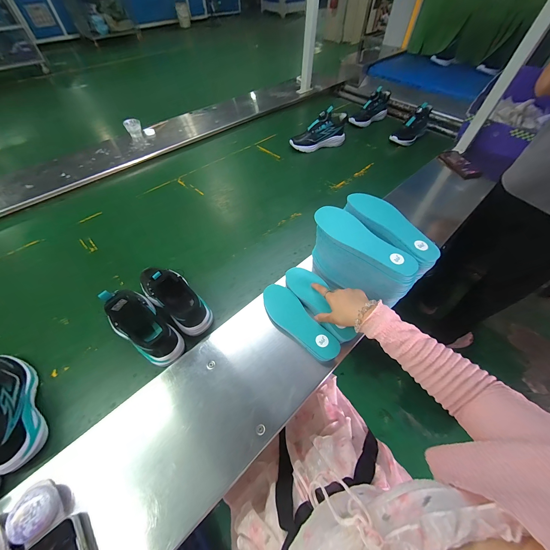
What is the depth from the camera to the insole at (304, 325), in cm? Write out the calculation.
Opposite edges: (265, 288), (333, 359)
Physical span parallel to the image plane: about 22.1 cm
Span in the image = sqrt((333 - 265)^2 + (359 - 288)^2) = 98 px
Focal length: about 240 px
Distance from the camera = focal length * physical span / span in the image = 240 * 22.1 / 98 = 54.1 cm
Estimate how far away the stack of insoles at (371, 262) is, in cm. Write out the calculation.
Opposite edges: (314, 215), (413, 284)
Physical span parallel to the image plane: about 28.5 cm
Span in the image = sqrt((413 - 314)^2 + (284 - 215)^2) = 121 px
Distance from the camera = focal length * physical span / span in the image = 240 * 28.5 / 121 = 56.5 cm
